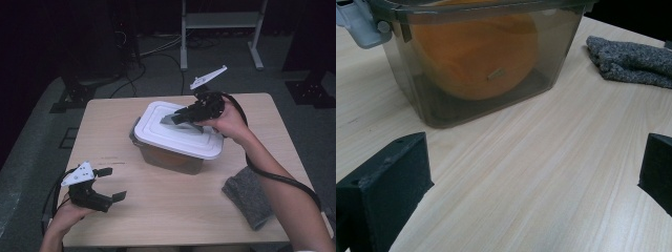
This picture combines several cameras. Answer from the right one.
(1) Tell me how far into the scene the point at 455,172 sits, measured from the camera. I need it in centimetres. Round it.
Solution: 22 centimetres
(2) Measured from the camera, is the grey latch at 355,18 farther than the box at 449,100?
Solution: nope
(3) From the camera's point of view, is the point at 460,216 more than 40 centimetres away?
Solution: nope
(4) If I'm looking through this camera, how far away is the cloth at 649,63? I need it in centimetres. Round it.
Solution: 35 centimetres
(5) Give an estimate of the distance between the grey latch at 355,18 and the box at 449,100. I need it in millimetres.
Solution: 98 millimetres
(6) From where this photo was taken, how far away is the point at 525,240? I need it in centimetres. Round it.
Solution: 18 centimetres
